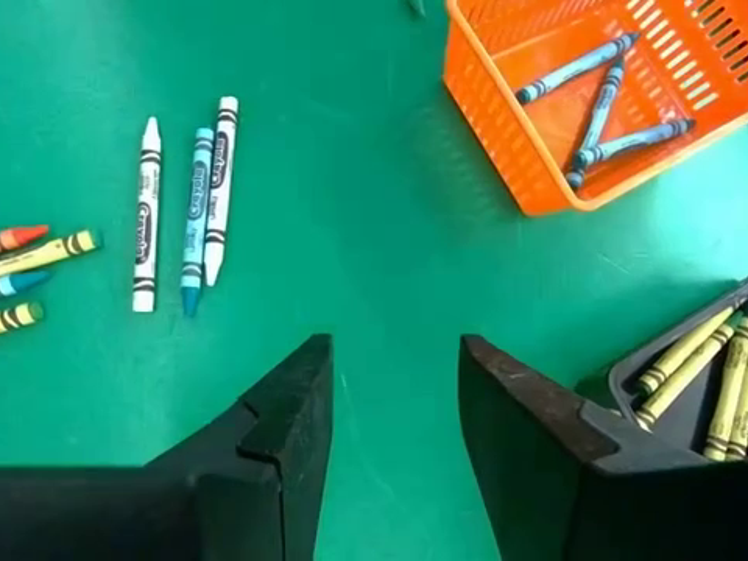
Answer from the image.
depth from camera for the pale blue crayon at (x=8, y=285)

~213mm

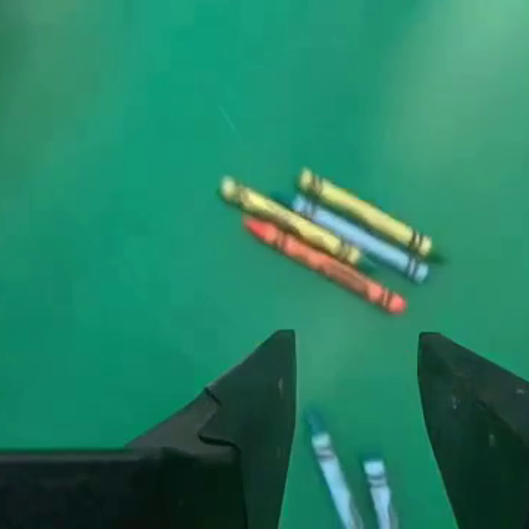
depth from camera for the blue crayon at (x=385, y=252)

~247mm

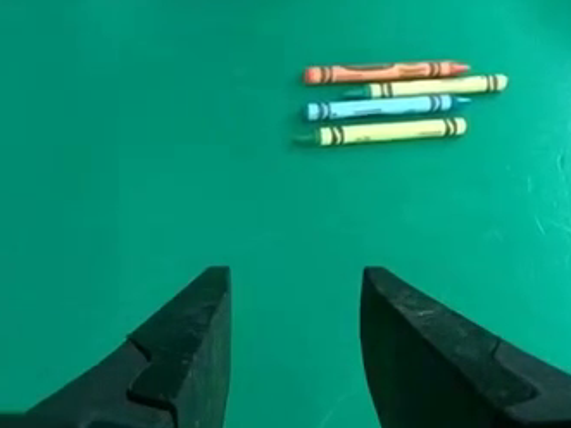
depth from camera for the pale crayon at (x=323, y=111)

~280mm

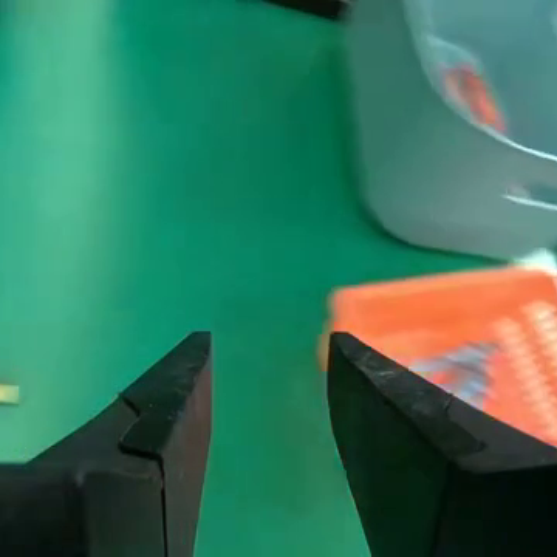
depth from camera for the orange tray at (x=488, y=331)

~328mm

